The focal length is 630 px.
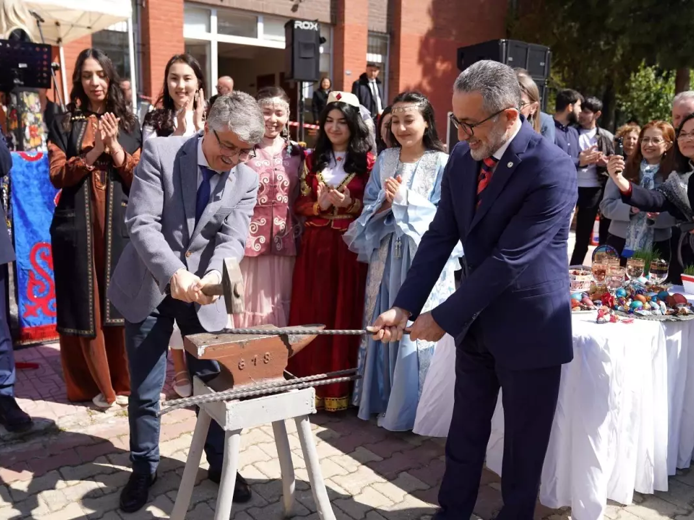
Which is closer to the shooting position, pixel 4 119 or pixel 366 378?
pixel 366 378

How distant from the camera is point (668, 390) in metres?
2.97

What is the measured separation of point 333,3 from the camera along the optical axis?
1193cm

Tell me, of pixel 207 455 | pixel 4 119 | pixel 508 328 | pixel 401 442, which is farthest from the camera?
pixel 4 119

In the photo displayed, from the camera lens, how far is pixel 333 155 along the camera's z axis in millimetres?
3810

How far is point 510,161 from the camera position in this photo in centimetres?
218

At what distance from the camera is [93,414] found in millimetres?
3629

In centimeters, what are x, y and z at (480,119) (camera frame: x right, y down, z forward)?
(45, -47, 213)

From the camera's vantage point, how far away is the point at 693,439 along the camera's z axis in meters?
3.20

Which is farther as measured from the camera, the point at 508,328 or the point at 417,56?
the point at 417,56

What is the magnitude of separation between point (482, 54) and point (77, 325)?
22.4 feet

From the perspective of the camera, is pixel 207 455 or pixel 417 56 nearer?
pixel 207 455

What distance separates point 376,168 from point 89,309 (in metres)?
1.81

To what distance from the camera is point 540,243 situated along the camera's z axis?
2180 millimetres

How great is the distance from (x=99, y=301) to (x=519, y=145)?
250 centimetres

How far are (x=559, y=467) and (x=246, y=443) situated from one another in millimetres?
1561

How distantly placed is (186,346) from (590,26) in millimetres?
14098

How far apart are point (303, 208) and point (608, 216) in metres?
2.42

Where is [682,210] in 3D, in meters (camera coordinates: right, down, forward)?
(1.99, -0.29, 3.78)

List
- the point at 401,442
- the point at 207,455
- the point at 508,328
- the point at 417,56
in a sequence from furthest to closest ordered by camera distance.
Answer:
the point at 417,56
the point at 401,442
the point at 207,455
the point at 508,328

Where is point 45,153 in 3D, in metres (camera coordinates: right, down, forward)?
(-2.22, -0.78, 4.59)

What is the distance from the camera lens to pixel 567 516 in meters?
2.81

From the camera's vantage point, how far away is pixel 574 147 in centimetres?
654
